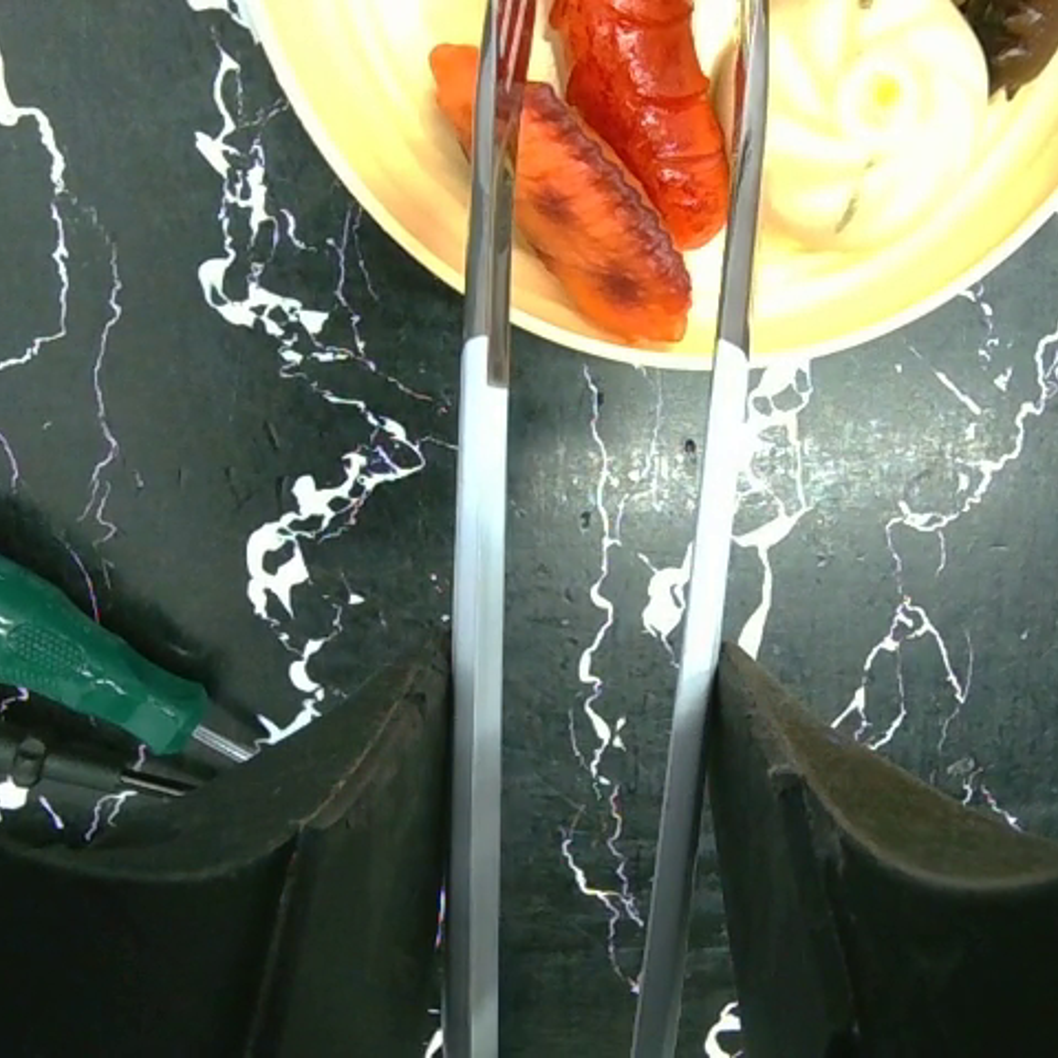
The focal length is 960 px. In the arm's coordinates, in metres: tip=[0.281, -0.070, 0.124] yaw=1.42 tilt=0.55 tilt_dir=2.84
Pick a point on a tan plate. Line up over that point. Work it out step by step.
Tan plate: pixel (349, 45)
Going straight down, the gripper lands at: (547, 469)
Offset right in the picture ≈ -0.042 m
Offset up in the picture ≈ 0.099 m
Picture right, in the arm's axes = (cos(yaw), sin(yaw)) = (cos(1.42), sin(1.42)) = (0.150, 0.989)
Picture up, in the arm's axes = (-sin(yaw), cos(yaw)) = (-0.989, 0.150)
Move = offset right * picture right + offset up * picture up = -0.042 * (0.150, 0.989) + 0.099 * (-0.989, 0.150) = (-0.104, -0.027) m
Target = tip + move = (0.281, -0.070) + (-0.104, -0.027) = (0.177, -0.097) m
Length of the move = sqrt((-0.104)^2 + (-0.027)^2) = 0.107 m
Lined up to begin with (within 0.02 m)? 0.107 >= 0.02, so no
